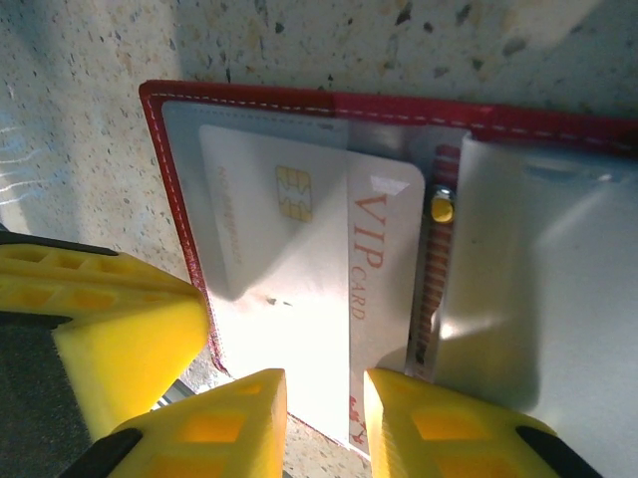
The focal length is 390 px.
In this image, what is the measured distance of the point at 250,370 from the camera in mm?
130

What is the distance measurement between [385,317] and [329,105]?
4.3 centimetres

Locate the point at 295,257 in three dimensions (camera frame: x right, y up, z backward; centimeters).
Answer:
(-0.6, -0.3, -9.0)

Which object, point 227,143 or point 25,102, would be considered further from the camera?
point 25,102

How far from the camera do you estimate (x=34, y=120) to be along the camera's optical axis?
183 mm

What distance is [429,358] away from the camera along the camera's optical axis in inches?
3.10

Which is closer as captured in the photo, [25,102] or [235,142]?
[235,142]

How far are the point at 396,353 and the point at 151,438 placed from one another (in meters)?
0.049

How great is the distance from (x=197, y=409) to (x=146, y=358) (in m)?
0.033

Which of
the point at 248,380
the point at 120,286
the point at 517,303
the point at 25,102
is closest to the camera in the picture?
the point at 517,303

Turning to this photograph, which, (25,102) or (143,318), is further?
(25,102)

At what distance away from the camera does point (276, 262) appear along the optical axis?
9.5cm

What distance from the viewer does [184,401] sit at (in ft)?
0.237

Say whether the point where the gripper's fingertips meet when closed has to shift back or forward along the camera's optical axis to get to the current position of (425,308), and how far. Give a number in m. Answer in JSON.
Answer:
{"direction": "back", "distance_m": 0.019}

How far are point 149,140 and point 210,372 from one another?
0.349 ft

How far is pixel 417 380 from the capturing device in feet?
0.264

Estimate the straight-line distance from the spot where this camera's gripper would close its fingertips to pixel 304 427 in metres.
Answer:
0.057

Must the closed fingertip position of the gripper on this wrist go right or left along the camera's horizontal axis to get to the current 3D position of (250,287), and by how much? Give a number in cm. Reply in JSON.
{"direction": "left", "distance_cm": 2.0}

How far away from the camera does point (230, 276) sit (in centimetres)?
11.1

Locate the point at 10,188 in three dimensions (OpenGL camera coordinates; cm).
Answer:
(-22.3, 3.9, -27.8)

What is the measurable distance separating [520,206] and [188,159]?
0.253 ft

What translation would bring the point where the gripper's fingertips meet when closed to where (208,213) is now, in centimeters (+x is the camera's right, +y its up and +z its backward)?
(-3.1, 4.2, -1.1)

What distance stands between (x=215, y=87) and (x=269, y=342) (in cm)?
7.0

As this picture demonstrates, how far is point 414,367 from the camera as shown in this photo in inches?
3.25

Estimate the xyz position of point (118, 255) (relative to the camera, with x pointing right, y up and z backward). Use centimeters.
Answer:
(-6.5, -0.4, -12.4)

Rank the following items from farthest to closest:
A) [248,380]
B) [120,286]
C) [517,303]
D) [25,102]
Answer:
[25,102]
[120,286]
[248,380]
[517,303]

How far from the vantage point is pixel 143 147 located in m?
0.127
